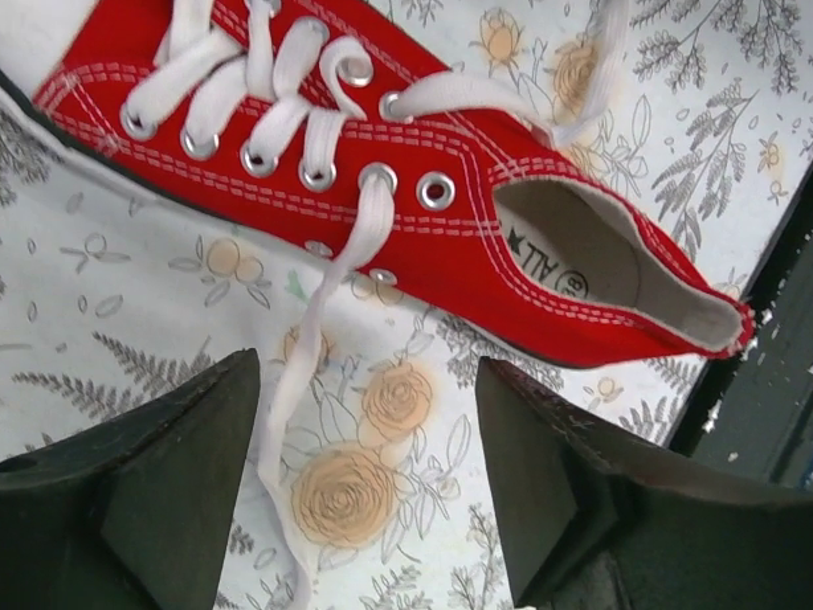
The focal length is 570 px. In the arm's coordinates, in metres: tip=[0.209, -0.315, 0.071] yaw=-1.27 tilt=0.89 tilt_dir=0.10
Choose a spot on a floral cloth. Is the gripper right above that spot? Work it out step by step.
Floral cloth: at (28, 298)
Where the gripper would land: (326, 350)
Gap right in the picture ≈ -0.099 m
Gap up in the picture ≈ 0.018 m
Picture right, in the arm's axes = (cos(yaw), sin(yaw)) = (cos(-1.27), sin(-1.27)) = (0.296, -0.955)
Picture up, in the arm's axes = (-sin(yaw), cos(yaw)) = (0.955, 0.296)
Move = gap right × picture right + gap up × picture up = -0.099 × (0.296, -0.955) + 0.018 × (0.955, 0.296) = (-0.012, 0.100) m
New position = tip + move = (0.209, -0.315) + (-0.012, 0.100) = (0.197, -0.215) m
Distance to move = √((-0.012)² + 0.100²) = 0.101 m
Lined up (within 0.02 m)? 0.101 ≥ 0.02, so no
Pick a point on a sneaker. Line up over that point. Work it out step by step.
Sneaker: at (235, 93)
Where the gripper would land: (326, 350)
Gap right in the picture ≈ -0.033 m
Gap up in the picture ≈ 0.071 m
Picture right, in the arm's axes = (cos(yaw), sin(yaw)) = (cos(-1.27), sin(-1.27)) = (0.296, -0.955)
Picture up, in the arm's axes = (-sin(yaw), cos(yaw)) = (0.955, 0.296)
Move = gap right × picture right + gap up × picture up = -0.033 × (0.296, -0.955) + 0.071 × (0.955, 0.296) = (0.058, 0.053) m
New position = tip + move = (0.209, -0.315) + (0.058, 0.053) = (0.267, -0.262) m
Distance to move = √(0.058² + 0.053²) = 0.079 m
Lined up before moving (within 0.02 m)? 0.079 ≥ 0.02, so no
